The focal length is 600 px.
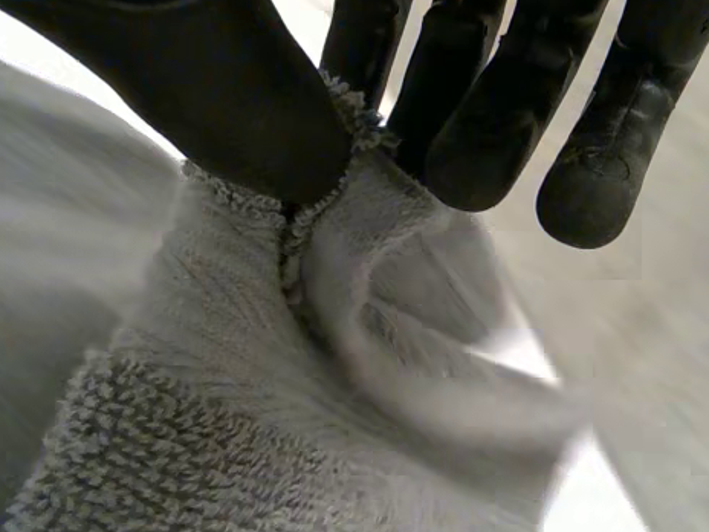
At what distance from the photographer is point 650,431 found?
1.800 ft

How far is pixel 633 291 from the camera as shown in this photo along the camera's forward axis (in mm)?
562

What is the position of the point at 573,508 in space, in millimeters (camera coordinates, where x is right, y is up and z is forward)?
(157, -173, 424)

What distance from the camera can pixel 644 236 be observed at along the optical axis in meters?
0.557

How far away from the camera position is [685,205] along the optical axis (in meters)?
0.536

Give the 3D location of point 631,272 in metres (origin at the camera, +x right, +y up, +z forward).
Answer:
(0.267, -0.007, 0.564)

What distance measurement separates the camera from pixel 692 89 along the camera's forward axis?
533 millimetres

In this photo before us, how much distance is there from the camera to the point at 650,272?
55.3cm

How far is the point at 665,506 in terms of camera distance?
1.610ft

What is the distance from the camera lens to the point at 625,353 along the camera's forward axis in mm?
565

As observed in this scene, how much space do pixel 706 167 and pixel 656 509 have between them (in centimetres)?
30.3

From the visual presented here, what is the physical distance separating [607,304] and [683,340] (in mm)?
75

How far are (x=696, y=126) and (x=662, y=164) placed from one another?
4.4 cm

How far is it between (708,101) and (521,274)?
0.785ft

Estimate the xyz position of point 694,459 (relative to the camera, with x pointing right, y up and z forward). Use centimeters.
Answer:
(30.6, -17.5, 52.6)

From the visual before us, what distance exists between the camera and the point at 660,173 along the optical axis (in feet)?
1.802
